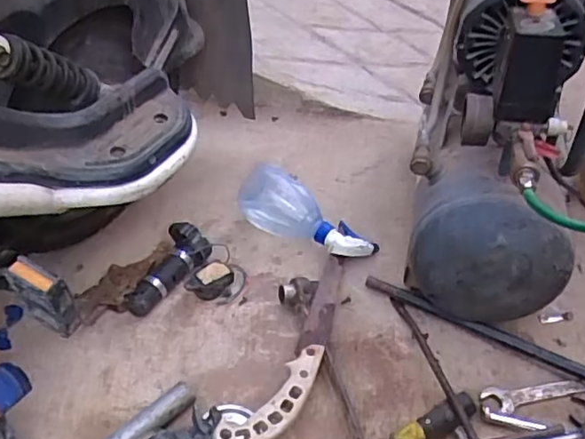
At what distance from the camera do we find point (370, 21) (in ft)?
4.452

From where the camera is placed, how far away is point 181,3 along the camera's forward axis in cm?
75.7

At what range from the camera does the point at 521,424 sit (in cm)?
61.2

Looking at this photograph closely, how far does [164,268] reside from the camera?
29.71 inches

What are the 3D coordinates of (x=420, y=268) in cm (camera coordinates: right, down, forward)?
(14.4, 5.5, 66.2)

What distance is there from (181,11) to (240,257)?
331 millimetres

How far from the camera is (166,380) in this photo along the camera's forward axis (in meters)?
0.677

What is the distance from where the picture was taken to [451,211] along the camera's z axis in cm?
61.8

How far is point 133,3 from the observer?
68.1 cm

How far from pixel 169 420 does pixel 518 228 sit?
1.350 feet

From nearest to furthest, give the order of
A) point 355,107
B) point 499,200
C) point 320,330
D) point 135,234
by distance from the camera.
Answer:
1. point 499,200
2. point 320,330
3. point 135,234
4. point 355,107

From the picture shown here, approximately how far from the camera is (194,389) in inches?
26.17

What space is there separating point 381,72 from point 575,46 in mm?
627

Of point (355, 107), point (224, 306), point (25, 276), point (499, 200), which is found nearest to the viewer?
point (25, 276)

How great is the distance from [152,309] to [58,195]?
21.2 centimetres

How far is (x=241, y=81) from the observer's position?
922 mm

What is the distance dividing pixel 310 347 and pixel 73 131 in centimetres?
33.7

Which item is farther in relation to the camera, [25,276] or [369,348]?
[369,348]

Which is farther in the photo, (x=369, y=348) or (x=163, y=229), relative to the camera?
(x=163, y=229)

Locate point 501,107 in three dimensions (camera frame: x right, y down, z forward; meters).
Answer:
(0.197, -0.104, 0.552)

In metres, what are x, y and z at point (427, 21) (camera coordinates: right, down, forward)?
(0.318, -0.465, 1.389)

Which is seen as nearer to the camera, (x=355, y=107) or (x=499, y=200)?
(x=499, y=200)

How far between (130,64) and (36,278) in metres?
0.322
